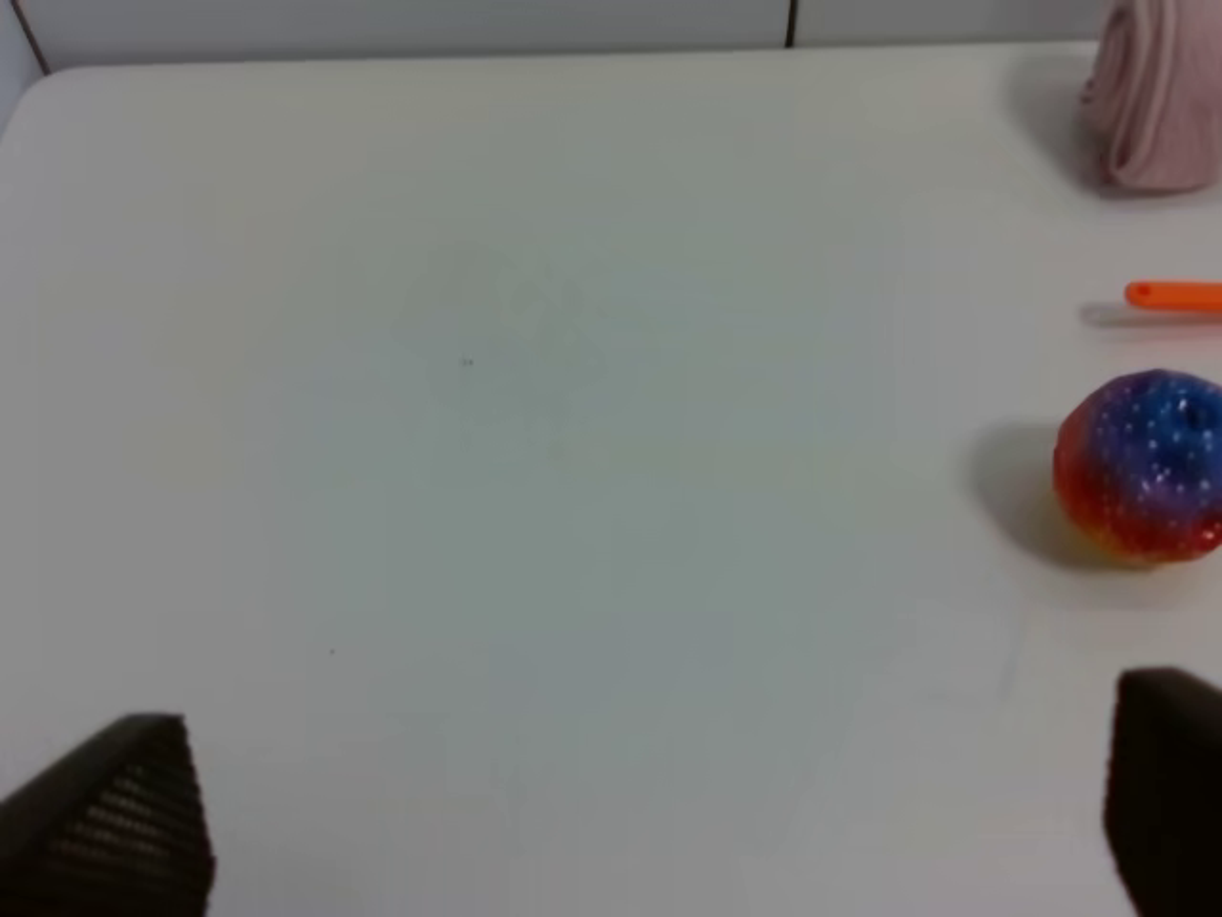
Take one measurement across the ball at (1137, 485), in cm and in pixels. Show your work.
Actual span: about 6.7 cm
Opposite edges: (1137, 373), (1137, 560)
Apparent span = 560 - 373 = 187 px
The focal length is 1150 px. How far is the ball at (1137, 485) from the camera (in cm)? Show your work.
Depth = focal length * actual span / apparent span = 1150 * 6.7 / 187 = 41.2 cm
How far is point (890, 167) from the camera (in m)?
0.57
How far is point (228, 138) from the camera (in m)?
0.58
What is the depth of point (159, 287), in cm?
51.3
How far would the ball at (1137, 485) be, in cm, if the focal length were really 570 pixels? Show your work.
Depth = focal length * actual span / apparent span = 570 * 6.7 / 187 = 20.4 cm
